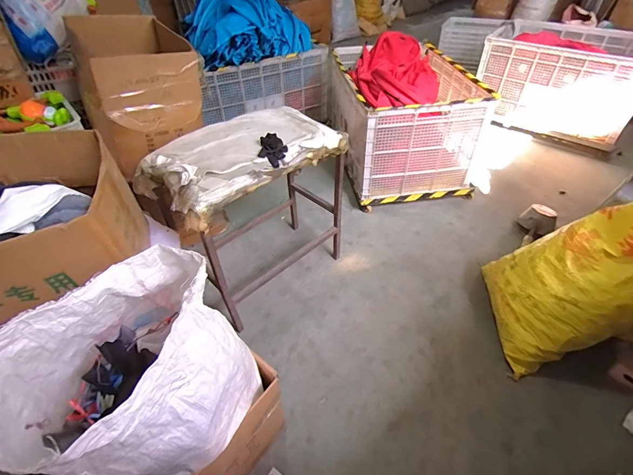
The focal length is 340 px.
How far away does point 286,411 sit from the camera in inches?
47.05

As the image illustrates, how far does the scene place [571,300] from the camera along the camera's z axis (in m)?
1.158

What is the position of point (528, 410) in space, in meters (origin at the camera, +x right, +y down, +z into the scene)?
(0.755, 0.617, 1.206)

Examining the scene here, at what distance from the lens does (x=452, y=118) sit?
174.4 centimetres

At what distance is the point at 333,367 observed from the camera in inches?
52.78

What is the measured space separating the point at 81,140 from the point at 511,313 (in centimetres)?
153.5

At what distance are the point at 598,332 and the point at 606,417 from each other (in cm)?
32.5

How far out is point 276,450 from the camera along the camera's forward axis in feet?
3.700

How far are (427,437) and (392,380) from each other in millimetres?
216

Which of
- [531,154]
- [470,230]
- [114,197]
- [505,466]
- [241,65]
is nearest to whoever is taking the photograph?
[114,197]

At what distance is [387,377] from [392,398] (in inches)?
3.13

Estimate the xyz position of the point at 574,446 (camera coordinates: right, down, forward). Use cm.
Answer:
(84.5, 68.5, 110.8)

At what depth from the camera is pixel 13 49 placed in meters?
1.119

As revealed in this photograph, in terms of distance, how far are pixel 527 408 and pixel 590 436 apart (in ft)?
0.619

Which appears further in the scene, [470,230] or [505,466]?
[470,230]

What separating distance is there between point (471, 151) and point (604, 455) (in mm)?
1416

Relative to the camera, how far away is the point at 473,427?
3.794 ft

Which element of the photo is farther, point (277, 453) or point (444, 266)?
point (444, 266)

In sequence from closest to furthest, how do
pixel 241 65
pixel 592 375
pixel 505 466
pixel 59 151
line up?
pixel 59 151, pixel 505 466, pixel 592 375, pixel 241 65

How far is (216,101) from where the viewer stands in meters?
2.239

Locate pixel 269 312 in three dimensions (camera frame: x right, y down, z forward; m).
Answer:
(-0.214, 0.341, 1.534)

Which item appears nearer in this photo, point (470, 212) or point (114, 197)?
point (114, 197)

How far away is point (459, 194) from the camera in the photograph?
6.707 feet
